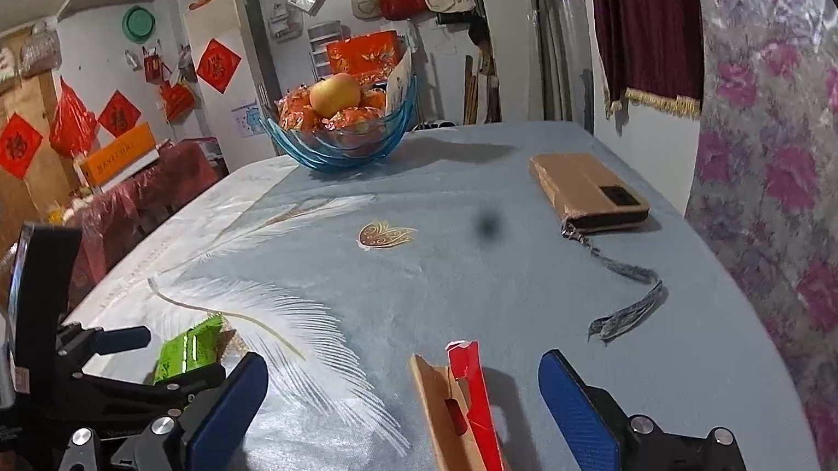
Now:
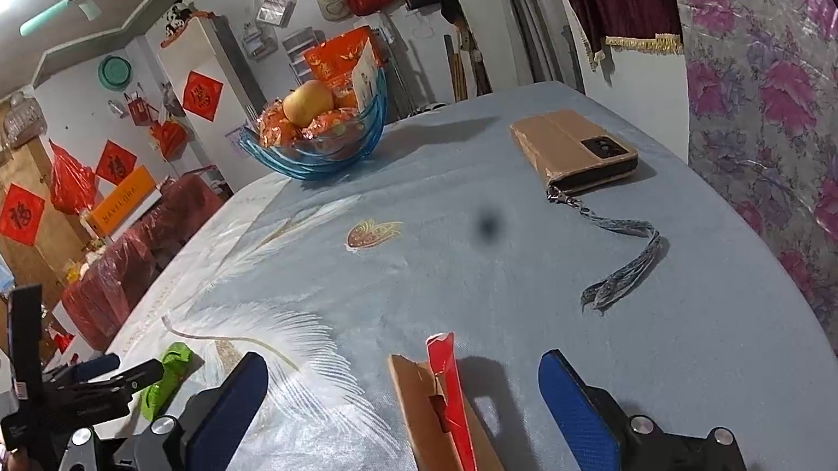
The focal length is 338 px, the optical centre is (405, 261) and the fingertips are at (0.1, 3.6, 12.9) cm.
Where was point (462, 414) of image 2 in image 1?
[488, 418]
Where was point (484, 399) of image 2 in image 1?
[495, 408]
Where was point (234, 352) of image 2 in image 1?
[229, 328]
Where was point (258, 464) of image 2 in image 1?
[252, 447]
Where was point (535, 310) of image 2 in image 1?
[544, 332]
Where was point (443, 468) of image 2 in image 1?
[458, 468]
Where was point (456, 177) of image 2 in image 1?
[472, 196]
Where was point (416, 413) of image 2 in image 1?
[436, 415]
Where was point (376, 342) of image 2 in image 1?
[387, 341]
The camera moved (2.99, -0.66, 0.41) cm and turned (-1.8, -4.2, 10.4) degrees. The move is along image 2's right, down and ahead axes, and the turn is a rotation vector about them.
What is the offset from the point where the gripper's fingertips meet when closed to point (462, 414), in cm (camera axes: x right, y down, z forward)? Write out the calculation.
Same point in image 1: (488, 418)
Lens distortion: too large to triangulate
Depth by eye ≈ 11.6 cm
Right of the camera ≈ 2.1 cm
Down from the camera ≈ 5.8 cm
Offset = (right, down, depth) − fingertips = (2.1, 5.8, 11.6) − (0.1, 3.6, 12.9) = (2.0, 2.2, -1.3) cm
Between the fingers? maybe
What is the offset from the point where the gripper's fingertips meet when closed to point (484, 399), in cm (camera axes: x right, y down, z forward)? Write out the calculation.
Same point in image 1: (495, 408)
Lens distortion: too large to triangulate
Depth by eye ≈ 14.3 cm
Right of the camera ≈ 3.6 cm
Down from the camera ≈ 6.4 cm
Offset = (right, down, depth) − fingertips = (3.6, 6.4, 14.3) − (0.1, 3.6, 12.9) = (3.5, 2.8, 1.4) cm
Between the fingers? no
